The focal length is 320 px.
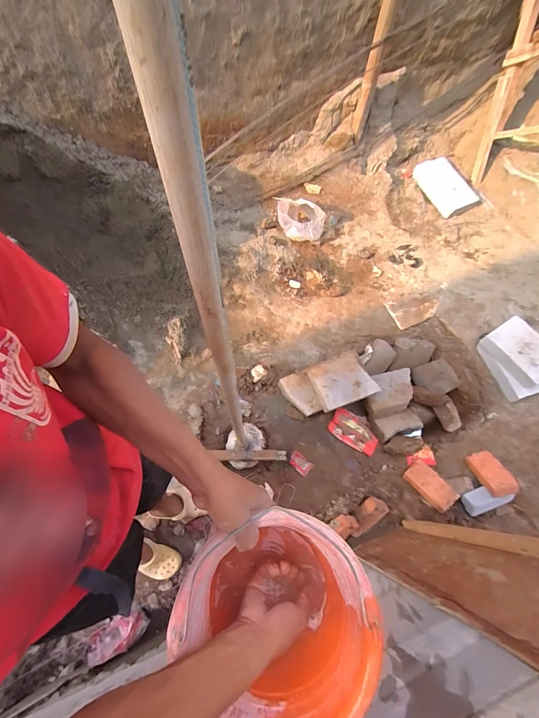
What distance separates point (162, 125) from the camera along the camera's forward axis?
19.0cm

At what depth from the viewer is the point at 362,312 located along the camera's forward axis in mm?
1632

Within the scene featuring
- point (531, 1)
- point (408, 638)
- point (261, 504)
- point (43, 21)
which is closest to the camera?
point (261, 504)

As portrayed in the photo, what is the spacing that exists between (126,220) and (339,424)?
138.7cm

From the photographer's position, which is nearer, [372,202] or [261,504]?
[261,504]

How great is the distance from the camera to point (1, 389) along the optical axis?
0.717 ft

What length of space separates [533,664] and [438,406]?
1.159 metres

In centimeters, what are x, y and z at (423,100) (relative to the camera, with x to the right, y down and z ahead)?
(88.4, -148.9, 184.0)

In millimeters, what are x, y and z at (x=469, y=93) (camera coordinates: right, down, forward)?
(1107, -1471, 1772)

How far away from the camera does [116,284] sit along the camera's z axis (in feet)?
4.429

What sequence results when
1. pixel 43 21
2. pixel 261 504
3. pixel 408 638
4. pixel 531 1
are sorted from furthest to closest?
pixel 531 1
pixel 43 21
pixel 408 638
pixel 261 504

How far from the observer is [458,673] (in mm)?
430

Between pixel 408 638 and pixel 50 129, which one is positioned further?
pixel 50 129

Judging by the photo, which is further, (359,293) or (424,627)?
(359,293)

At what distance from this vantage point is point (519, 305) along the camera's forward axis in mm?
1566

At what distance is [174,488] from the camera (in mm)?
1171

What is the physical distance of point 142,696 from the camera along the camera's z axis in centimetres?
30.2

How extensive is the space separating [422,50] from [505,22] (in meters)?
0.334

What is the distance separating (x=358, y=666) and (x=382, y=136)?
222.6 centimetres

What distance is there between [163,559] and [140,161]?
5.536 ft

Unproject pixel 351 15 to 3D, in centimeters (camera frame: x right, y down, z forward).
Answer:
(36.1, -151.4, 140.8)

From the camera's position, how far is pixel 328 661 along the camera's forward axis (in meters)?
0.438

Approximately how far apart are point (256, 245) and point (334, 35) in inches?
36.70
